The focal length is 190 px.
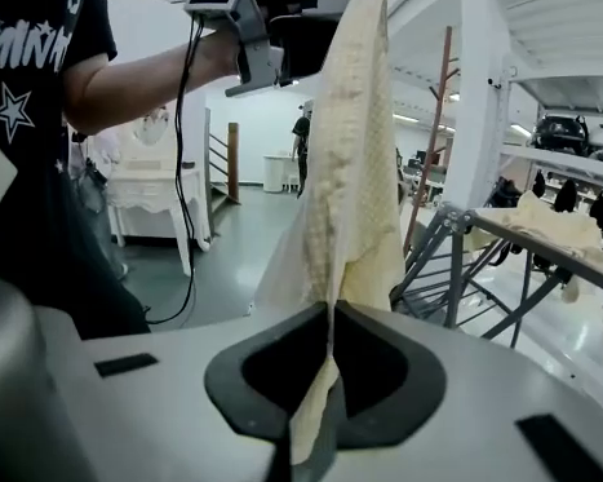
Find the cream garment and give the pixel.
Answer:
[347, 166]

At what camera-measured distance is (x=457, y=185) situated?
3.020 ft

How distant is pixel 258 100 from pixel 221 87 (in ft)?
3.031

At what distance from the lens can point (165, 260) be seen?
1706 mm

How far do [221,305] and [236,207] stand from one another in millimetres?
2092

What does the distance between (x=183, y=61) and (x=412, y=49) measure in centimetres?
322.8

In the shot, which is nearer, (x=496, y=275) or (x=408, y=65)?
(x=496, y=275)

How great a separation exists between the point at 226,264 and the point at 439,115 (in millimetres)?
1902

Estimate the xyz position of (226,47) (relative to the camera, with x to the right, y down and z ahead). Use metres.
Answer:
(-0.095, -0.208, 0.152)

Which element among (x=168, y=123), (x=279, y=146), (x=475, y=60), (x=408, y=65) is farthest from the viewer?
(x=279, y=146)

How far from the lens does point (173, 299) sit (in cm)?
131.8

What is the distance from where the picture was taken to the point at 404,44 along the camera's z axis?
4.877ft

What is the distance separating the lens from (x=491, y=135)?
672 mm

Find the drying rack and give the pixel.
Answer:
[531, 241]

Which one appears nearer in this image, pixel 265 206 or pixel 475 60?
pixel 475 60

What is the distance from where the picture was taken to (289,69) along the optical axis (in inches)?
7.33

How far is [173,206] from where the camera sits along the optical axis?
4.280ft

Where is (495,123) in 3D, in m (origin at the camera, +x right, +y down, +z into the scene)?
(1.067, -0.622, 0.637)

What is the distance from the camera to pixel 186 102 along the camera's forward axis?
132.7 centimetres

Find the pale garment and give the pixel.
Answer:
(567, 230)
